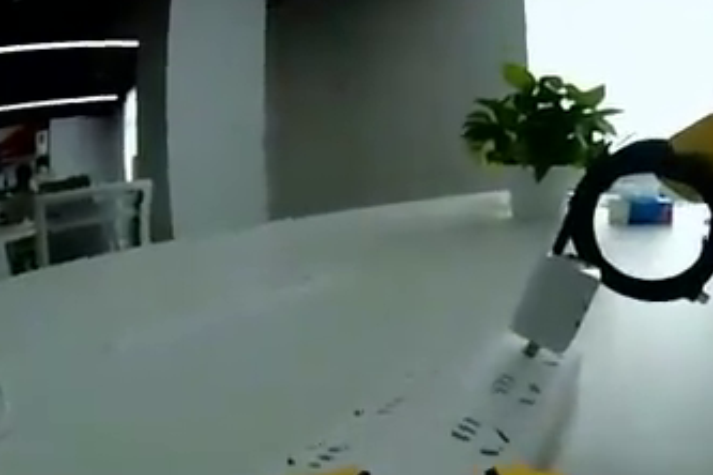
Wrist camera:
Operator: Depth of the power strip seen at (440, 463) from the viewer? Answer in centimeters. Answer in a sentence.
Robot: The power strip seen at (440, 463) appears at a camera distance of 17.0 cm.
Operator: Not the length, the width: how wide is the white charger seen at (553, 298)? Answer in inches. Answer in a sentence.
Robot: Measured across, the white charger seen at (553, 298) comes to 1.4 in.
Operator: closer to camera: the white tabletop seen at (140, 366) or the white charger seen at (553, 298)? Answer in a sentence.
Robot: Of the white charger seen at (553, 298) and the white tabletop seen at (140, 366), the one nearer the lens is the white charger.
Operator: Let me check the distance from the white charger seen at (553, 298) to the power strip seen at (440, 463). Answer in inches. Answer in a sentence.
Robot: The segment joining the white charger seen at (553, 298) and the power strip seen at (440, 463) has a length of 4.3 in.
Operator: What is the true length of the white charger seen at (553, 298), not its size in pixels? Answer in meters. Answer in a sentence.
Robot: Along its longest axis, the white charger seen at (553, 298) measures 0.053 m.
